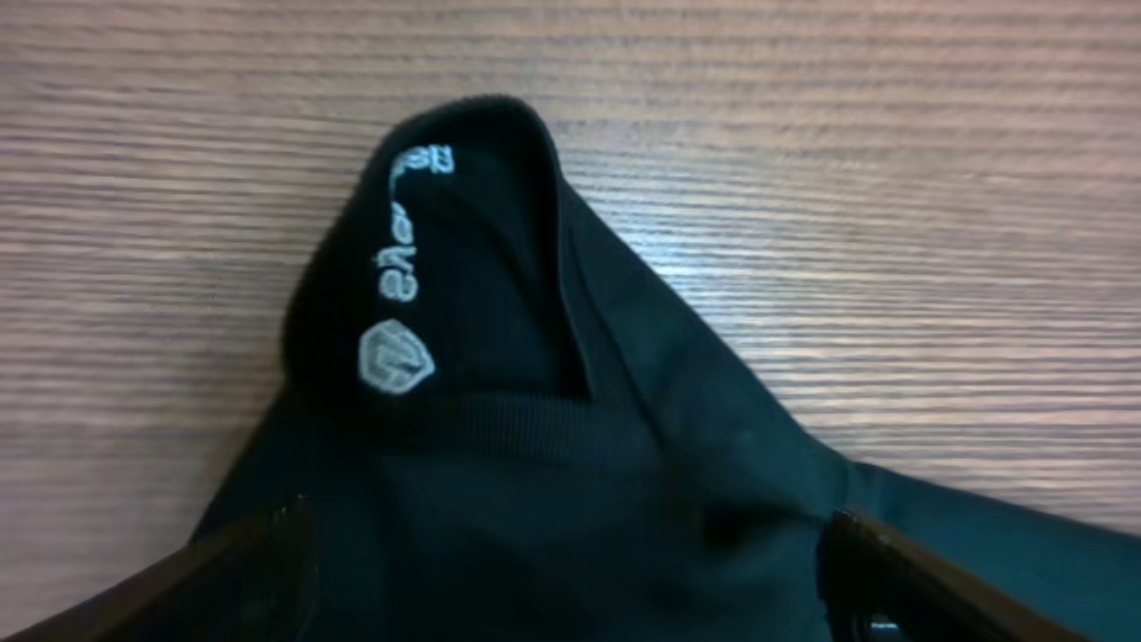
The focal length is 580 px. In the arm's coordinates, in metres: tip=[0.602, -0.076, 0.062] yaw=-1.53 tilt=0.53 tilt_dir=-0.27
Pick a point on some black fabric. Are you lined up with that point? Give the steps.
Black fabric: at (583, 493)
Spot straight below the gripper: (529, 461)
Offset right in the image: about 0.015 m
Offset up in the image: about -0.010 m
Image right, in the arm's axes = (cos(yaw), sin(yaw)) = (cos(-1.53), sin(-1.53)) = (0.041, -0.999)
Image up, in the arm's axes = (-sin(yaw), cos(yaw)) = (0.999, 0.041)
Move = offset right * image right + offset up * image up = 0.015 * (0.041, -0.999) + (-0.010) * (0.999, 0.041) = (-0.009, -0.015) m
Target = tip + move = (0.602, -0.076) + (-0.009, -0.015) = (0.593, -0.091) m
Distance to move = sqrt((-0.009)^2 + (-0.015)^2) = 0.017 m
Lined up (within 0.02 m)? 0.017 < 0.02, so yes
